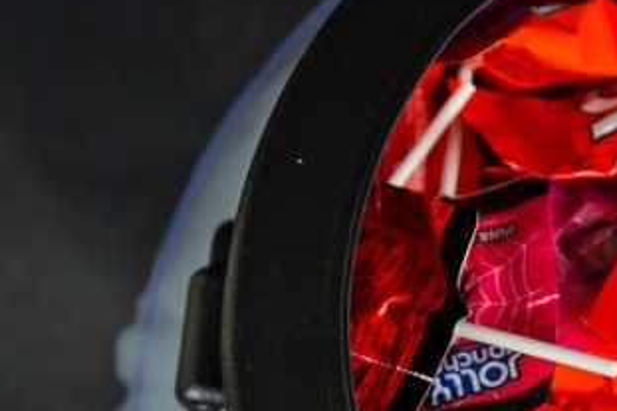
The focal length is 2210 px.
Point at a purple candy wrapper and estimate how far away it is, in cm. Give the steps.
Position in the image: (502, 304)
Edges: (475, 402), (540, 191)
Size in the image = sqrt((540 - 475)**2 + (402 - 191)**2) = 221 px
True size ~ 5.7 cm
Distance from the camera = focal length * true size / size in the image = 2210 * 5.7 / 221 = 57.0 cm
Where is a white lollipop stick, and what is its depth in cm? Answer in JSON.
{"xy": [536, 348], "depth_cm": 55.4}
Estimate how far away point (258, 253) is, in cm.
50.5
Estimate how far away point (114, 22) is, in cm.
73.8
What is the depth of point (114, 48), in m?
0.736
